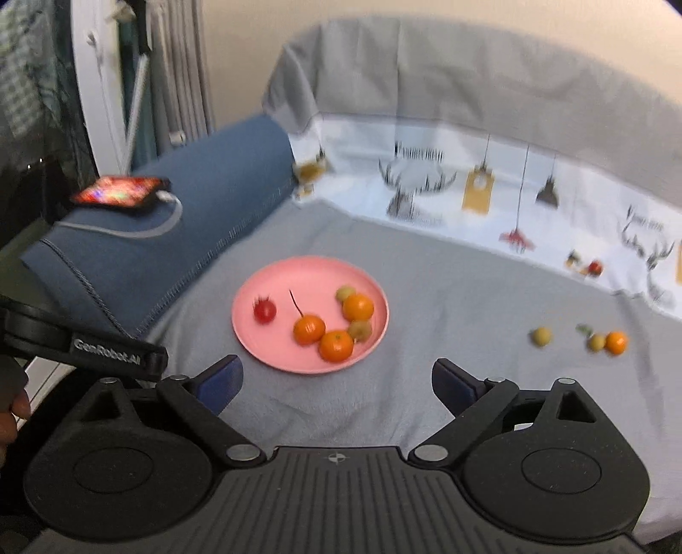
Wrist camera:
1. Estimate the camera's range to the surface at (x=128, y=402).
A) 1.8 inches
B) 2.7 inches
B
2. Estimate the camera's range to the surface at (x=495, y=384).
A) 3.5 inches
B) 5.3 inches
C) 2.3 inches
A
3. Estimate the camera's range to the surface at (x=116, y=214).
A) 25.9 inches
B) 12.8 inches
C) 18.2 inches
B
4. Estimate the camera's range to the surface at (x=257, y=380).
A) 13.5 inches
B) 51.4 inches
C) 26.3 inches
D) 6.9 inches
A
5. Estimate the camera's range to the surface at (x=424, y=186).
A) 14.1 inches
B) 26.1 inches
B
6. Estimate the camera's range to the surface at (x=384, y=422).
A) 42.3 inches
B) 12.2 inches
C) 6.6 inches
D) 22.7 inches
B
